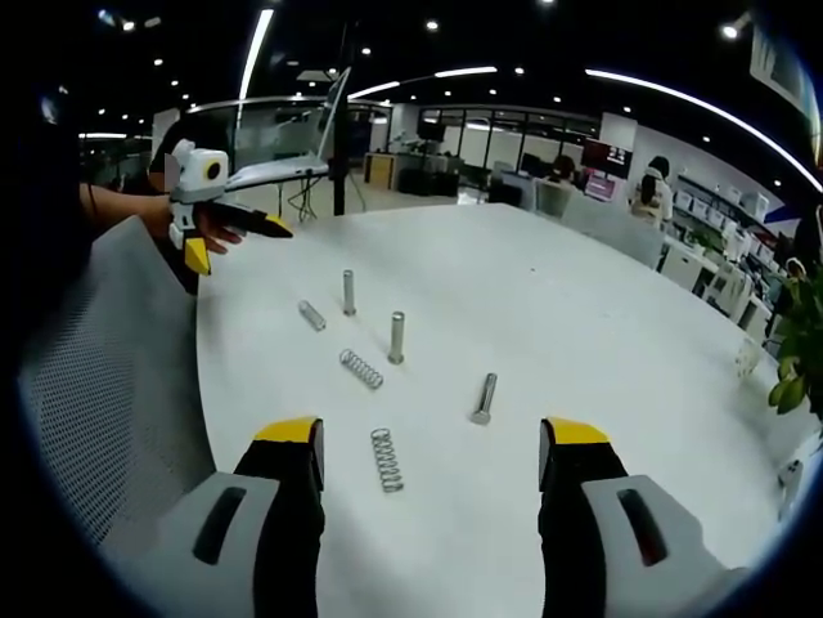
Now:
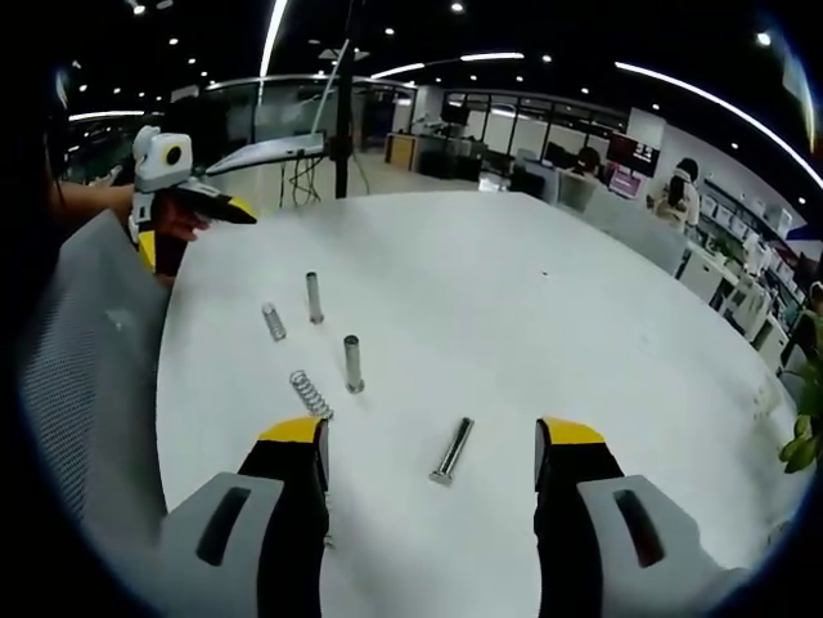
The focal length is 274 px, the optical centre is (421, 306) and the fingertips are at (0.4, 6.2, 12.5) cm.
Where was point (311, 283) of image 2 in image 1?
[347, 280]
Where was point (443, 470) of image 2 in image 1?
[482, 410]
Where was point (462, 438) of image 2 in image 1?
[491, 387]
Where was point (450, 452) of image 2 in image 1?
[484, 396]
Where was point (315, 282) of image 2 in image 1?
[351, 279]
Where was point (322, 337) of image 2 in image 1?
[358, 326]
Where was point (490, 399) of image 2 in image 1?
[504, 364]
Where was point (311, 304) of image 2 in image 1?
[346, 299]
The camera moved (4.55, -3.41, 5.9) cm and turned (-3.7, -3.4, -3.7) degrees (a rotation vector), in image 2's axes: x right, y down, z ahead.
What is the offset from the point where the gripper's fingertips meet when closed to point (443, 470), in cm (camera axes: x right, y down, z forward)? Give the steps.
Match in image 1: (482, 410)
Lens distortion: too large to triangulate
Depth ≈ 16.9 cm
Right of the camera ≈ 1.5 cm
Down from the camera ≈ 11.6 cm
From the fingertips = (right, down, depth) - fingertips = (1.5, 11.6, 16.9) - (0.4, 6.2, 12.5) = (1.1, 5.4, 4.4) cm
If I closed now, would that point be between the fingertips? no
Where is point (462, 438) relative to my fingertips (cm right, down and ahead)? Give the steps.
Match in image 1: (491, 387)
Lens distortion: too large to triangulate
Depth ≈ 19.2 cm
Right of the camera ≈ 3.2 cm
Down from the camera ≈ 10.2 cm
From the fingertips = (right, down, depth) - fingertips = (3.2, 10.2, 19.2) - (0.4, 6.2, 12.5) = (2.8, 4.0, 6.7) cm
If I closed now, would that point be between the fingertips? no
